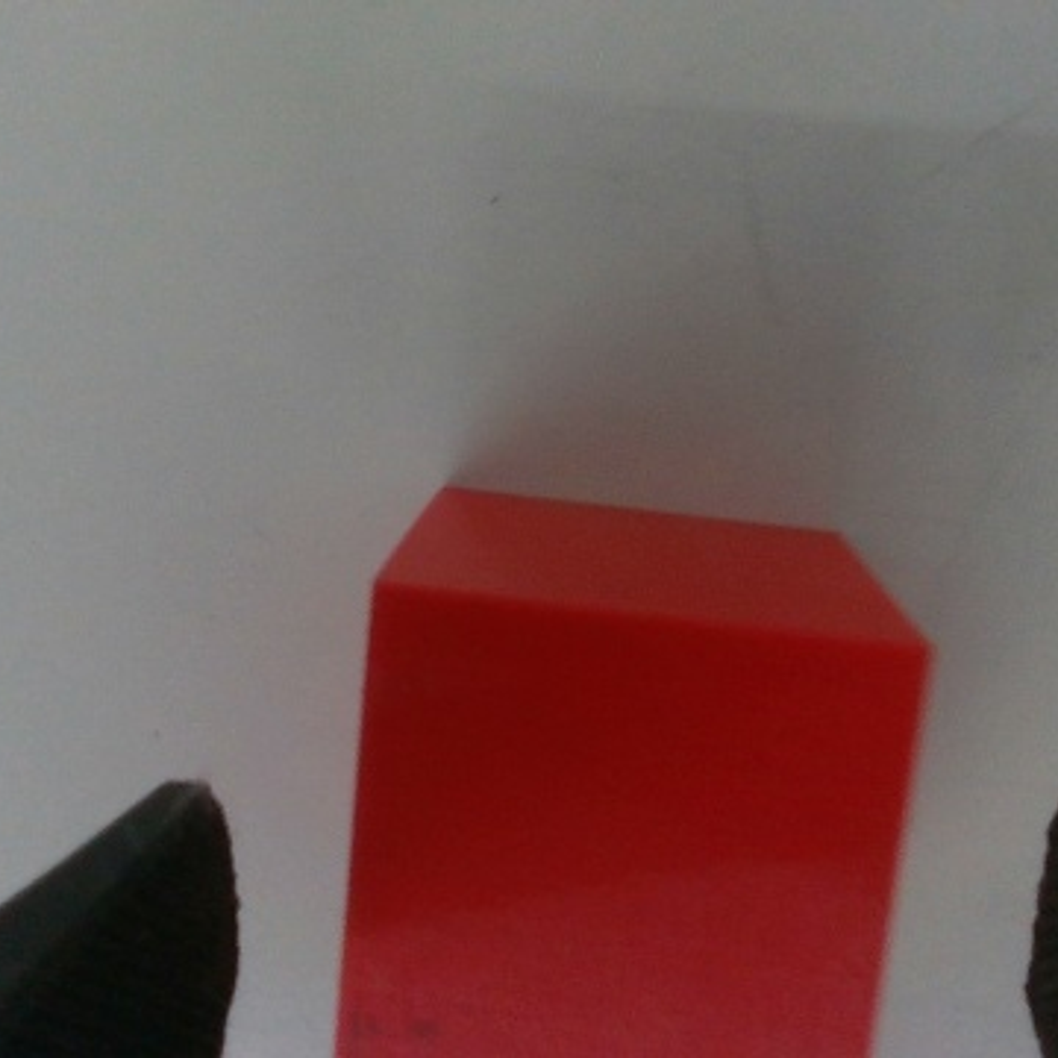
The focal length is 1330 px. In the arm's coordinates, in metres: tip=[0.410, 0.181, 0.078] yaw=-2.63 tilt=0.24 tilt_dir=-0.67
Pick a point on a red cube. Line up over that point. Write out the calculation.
Red cube: at (630, 771)
Where the gripper would land: (640, 866)
Error right in the picture ~ -0.001 m
Error up in the picture ~ 0.009 m
Picture right, in the arm's axes = (cos(yaw), sin(yaw)) = (cos(-2.63), sin(-2.63)) = (-0.872, -0.490)
Picture up, in the arm's axes = (-sin(yaw), cos(yaw)) = (0.490, -0.872)
Move = error right * picture right + error up * picture up = -0.001 * (-0.872, -0.490) + 0.009 * (0.490, -0.872) = (0.005, -0.007) m
Goal = tip + move = (0.410, 0.181) + (0.005, -0.007) = (0.415, 0.174) m
Distance to move = sqrt(0.005**2 + (-0.007)**2) = 0.009 m
Lined up to begin with (within 0.02 m)? 0.009 < 0.02, so yes
